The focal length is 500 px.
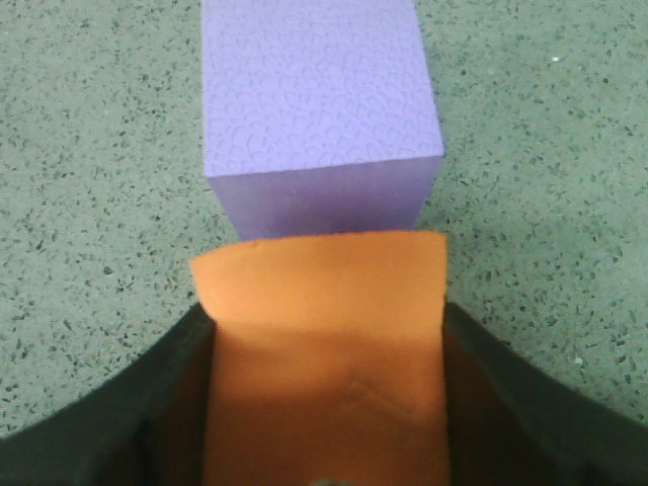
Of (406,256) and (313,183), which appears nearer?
(406,256)

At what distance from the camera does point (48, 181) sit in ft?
0.629

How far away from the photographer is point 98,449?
64 mm

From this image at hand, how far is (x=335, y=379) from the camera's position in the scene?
10.0 centimetres

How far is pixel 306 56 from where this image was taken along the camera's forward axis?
0.446 feet

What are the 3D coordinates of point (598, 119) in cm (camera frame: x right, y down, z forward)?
(10.6, -3.9, 19.3)

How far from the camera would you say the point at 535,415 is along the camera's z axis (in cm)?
7.2

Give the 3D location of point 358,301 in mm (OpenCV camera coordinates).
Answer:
(7, 17, 103)

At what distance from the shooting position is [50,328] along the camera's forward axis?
171mm

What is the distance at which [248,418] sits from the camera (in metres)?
0.100

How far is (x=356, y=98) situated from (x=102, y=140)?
118 mm

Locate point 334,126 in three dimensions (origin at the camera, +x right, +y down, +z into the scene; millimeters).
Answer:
(3, -24, 127)

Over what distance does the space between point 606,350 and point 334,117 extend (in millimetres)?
117

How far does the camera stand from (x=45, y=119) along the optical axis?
0.202 metres

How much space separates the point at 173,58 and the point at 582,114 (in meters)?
0.167

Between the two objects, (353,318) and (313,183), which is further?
(313,183)

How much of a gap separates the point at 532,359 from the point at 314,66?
11.4 centimetres

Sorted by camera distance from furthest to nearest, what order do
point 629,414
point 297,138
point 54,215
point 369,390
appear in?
point 54,215, point 629,414, point 297,138, point 369,390

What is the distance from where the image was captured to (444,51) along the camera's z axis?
207 millimetres

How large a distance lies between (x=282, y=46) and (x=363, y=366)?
0.088 m

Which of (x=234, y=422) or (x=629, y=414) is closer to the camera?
(x=234, y=422)

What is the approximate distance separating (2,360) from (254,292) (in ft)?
0.383

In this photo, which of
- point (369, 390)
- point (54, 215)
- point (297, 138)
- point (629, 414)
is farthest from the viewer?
point (54, 215)
